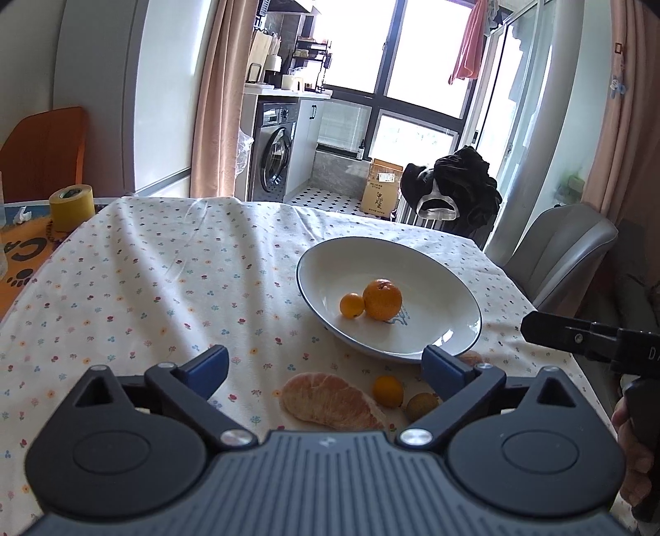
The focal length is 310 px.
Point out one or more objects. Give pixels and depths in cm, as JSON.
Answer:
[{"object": "mandarin", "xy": [383, 299], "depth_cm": 30.8}, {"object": "floral tablecloth", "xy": [165, 289], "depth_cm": 28.2}, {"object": "white blue-rimmed ceramic plate", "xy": [433, 280], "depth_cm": 37.2}, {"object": "peeled pale-orange citrus segment", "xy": [330, 406], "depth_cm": 21.3}]

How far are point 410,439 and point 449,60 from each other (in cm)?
291.8

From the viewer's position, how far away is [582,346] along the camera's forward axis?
11.7cm

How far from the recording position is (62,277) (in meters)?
0.258

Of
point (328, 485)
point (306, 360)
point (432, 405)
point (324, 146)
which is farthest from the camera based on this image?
point (324, 146)

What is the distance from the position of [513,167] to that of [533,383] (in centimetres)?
159.0

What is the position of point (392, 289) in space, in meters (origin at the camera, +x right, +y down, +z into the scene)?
(0.069, 0.015, 0.311)

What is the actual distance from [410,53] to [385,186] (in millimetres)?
1280

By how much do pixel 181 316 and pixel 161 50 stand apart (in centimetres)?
91.5

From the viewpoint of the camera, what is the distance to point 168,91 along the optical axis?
0.780m

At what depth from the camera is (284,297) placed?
32.8cm

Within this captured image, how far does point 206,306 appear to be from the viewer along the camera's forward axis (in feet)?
0.955

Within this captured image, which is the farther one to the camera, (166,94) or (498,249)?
(498,249)

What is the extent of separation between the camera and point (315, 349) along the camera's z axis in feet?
0.908

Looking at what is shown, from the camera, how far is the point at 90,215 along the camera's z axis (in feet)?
1.204

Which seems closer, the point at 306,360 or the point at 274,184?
the point at 306,360

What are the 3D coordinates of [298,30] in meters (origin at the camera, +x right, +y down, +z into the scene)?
(-0.247, -2.231, 2.132)

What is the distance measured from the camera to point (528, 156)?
1.028 meters
